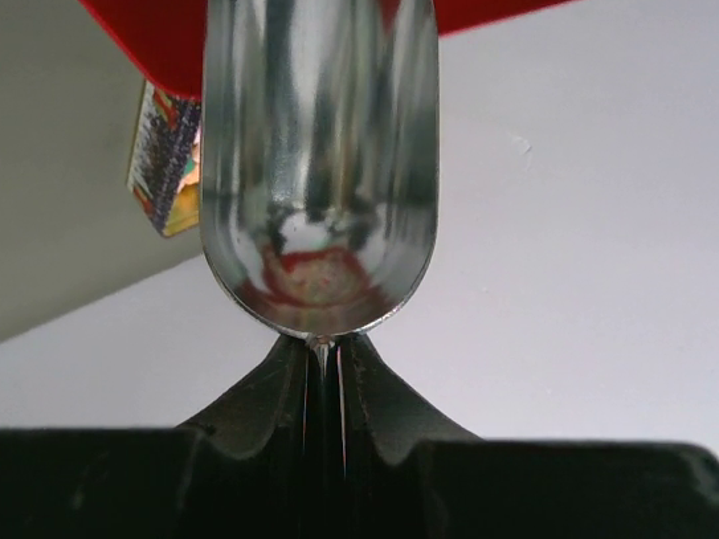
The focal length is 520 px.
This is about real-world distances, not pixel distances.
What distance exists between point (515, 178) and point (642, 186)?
0.106m

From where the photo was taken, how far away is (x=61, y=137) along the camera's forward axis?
1.061 ft

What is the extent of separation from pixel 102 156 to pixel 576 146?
0.377 m

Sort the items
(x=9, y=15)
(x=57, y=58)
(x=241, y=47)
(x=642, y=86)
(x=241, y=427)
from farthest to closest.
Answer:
(x=642, y=86) > (x=57, y=58) > (x=9, y=15) > (x=241, y=47) > (x=241, y=427)

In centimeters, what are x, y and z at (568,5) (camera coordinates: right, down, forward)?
(16.2, -20.5, 40.1)

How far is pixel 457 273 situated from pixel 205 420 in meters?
0.504

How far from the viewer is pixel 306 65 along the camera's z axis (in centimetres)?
11.7

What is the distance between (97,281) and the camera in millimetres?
548

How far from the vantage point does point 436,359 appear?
2.076ft

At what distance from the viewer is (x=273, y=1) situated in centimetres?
11.4

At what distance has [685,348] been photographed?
0.447 meters

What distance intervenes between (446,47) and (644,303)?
0.940ft

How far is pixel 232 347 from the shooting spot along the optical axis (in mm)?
693

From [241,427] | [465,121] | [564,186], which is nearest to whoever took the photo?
[241,427]

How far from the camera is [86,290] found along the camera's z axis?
1.805 ft

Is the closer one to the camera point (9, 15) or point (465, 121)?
point (9, 15)

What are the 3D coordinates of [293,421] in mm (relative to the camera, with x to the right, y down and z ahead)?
(-11, 26, 88)

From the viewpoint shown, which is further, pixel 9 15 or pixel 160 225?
pixel 160 225

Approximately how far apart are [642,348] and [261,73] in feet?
1.513

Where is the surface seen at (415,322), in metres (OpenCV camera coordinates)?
(0.066, 0.064, 0.632)

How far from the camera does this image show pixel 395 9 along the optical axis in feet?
0.403

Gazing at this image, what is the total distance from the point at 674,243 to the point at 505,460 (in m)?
0.457

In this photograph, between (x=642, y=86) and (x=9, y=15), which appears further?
(x=642, y=86)
